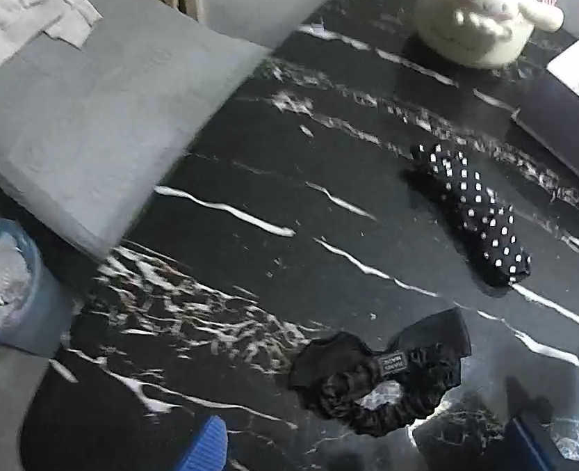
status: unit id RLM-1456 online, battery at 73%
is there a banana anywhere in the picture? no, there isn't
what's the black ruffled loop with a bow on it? a hair scrunchie
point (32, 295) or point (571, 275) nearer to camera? point (571, 275)
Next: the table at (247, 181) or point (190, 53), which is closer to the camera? table at (247, 181)
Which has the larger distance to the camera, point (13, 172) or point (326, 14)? point (13, 172)
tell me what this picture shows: a black marble-patterned surface with a black bow scrunchie and a black item with white polka dots on it, plus a cream-coloured object at the back and a grey surface off to the left.
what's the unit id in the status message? RLM-1456
